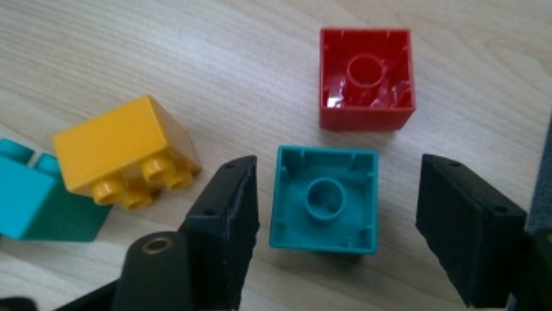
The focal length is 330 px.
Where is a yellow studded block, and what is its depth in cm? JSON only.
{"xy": [124, 150], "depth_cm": 9.7}
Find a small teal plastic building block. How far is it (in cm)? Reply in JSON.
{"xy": [326, 198], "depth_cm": 11.1}
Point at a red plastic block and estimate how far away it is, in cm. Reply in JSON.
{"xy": [367, 78], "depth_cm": 12.3}
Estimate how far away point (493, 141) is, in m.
0.13
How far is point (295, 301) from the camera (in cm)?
11.5
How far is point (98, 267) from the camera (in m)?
0.12
